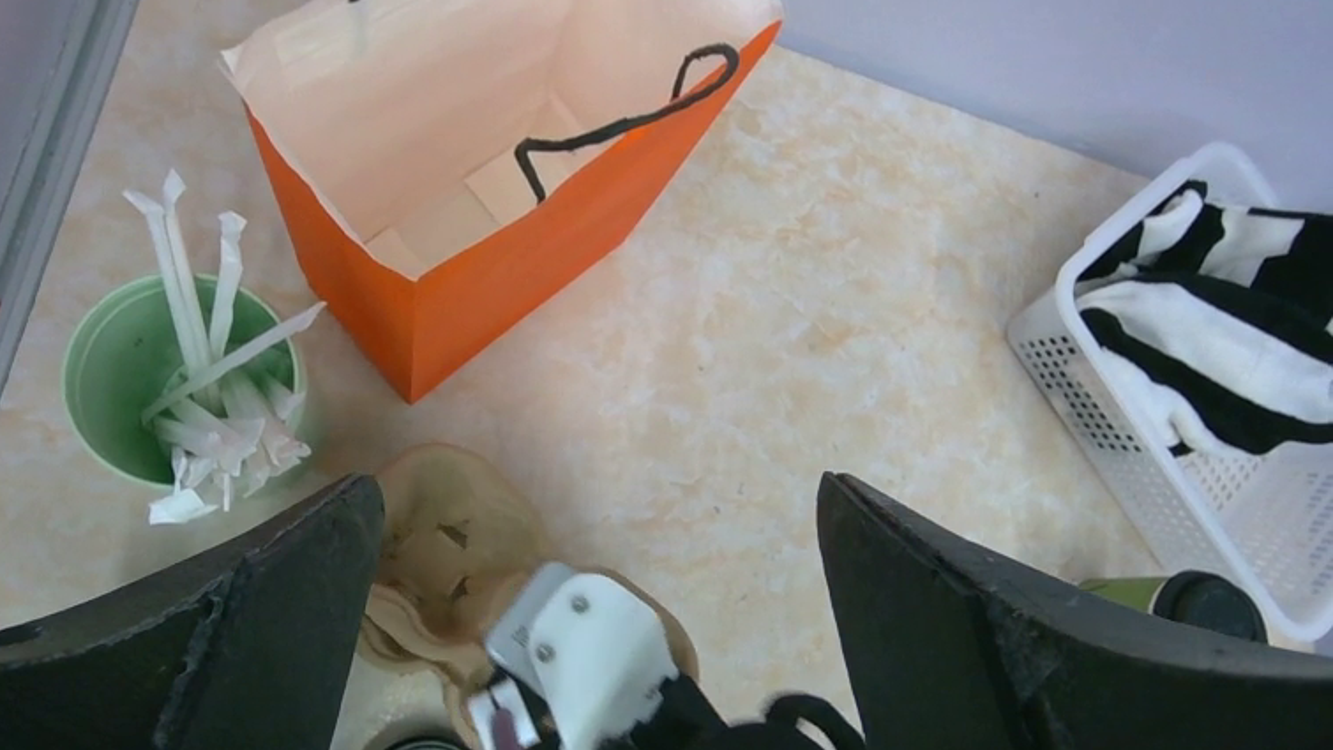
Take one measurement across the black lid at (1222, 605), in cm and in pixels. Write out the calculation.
Actual size ≈ 7.3 cm
Endpoints: (1162, 589), (1260, 616)
Apparent size = √((1260 - 1162)² + (616 - 589)²) = 102 px
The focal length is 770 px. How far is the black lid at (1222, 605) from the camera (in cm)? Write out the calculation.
Depth = focal length · actual size / apparent size = 770 · 7.3 / 102 = 55.1 cm
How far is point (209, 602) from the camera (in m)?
0.086
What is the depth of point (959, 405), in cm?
65.5
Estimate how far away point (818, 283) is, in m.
0.639
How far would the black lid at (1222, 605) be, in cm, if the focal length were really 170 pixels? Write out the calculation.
Depth = focal length · actual size / apparent size = 170 · 7.3 / 102 = 12.2 cm
